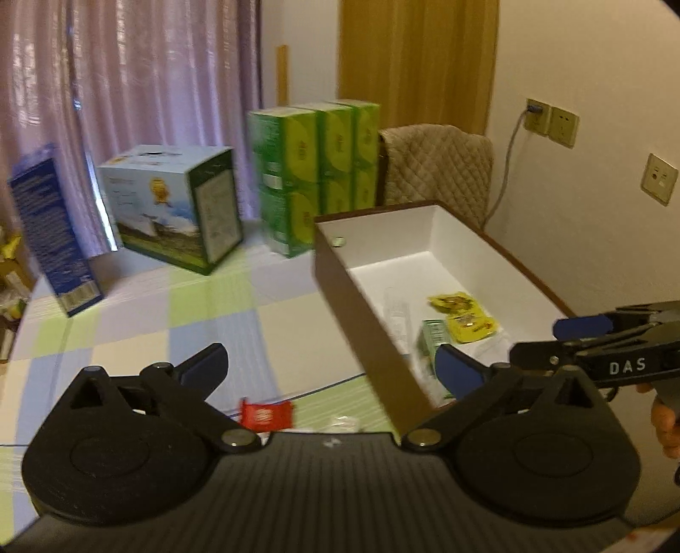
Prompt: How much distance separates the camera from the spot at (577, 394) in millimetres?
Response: around 67 mm

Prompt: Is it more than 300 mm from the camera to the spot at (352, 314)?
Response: yes

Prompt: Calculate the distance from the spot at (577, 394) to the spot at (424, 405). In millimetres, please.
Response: around 204 mm

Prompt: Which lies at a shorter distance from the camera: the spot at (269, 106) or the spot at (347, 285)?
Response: the spot at (347, 285)

